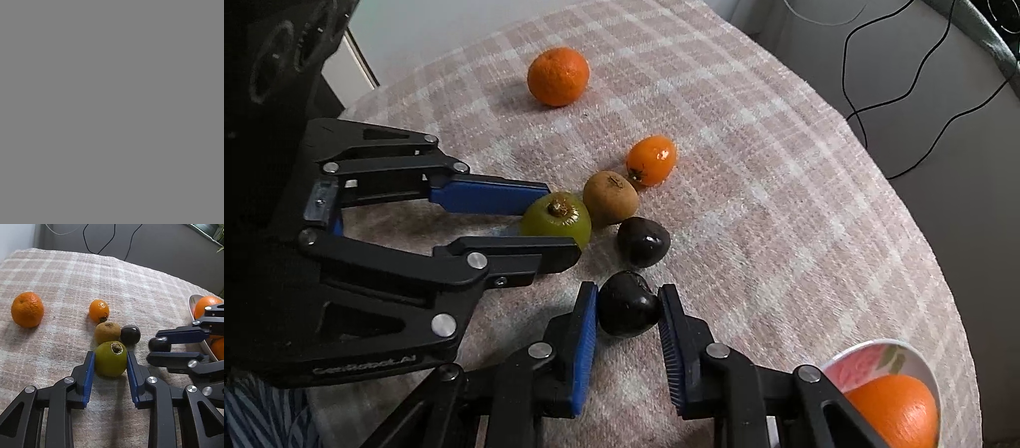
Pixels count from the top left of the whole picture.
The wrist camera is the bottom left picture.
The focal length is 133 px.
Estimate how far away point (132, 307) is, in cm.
19.5
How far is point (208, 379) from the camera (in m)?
0.07
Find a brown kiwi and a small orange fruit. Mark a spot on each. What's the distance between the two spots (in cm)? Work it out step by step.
Brown kiwi: pixel (107, 332), depth ≈ 13.4 cm
Small orange fruit: pixel (98, 310), depth ≈ 15.1 cm
Difference in the image plane ≈ 2.6 cm
Depth difference = 15.1 − 13.4 = 1.7 cm
Straight-line distance = √(difference in the image plane² + depth difference²) = √(2.6² + 1.7²) = 3.1 cm
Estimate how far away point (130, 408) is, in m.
0.10
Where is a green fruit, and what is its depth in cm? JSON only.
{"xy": [110, 359], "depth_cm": 10.8}
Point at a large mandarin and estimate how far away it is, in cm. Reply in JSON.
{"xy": [27, 310], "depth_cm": 11.4}
